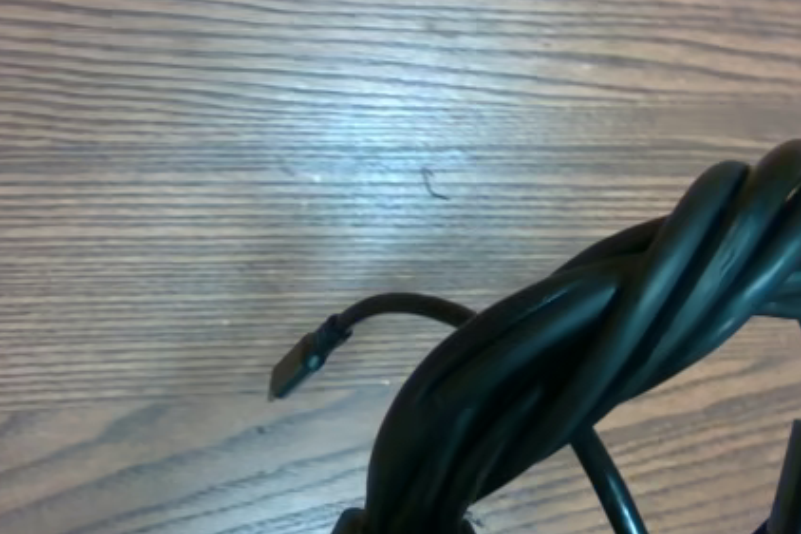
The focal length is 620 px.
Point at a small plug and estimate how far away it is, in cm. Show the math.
Location: (316, 344)
Endpoints: (270, 393), (337, 325)
Size in the image = √((337 − 270)² + (393 − 325)²) = 95 px
Real size ≈ 3.5 cm
Depth = focal length × real size / size in the image = 620 × 3.5 / 95 = 22.8 cm
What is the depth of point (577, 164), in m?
0.241
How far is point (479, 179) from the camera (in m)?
0.235
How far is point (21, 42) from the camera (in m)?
0.201
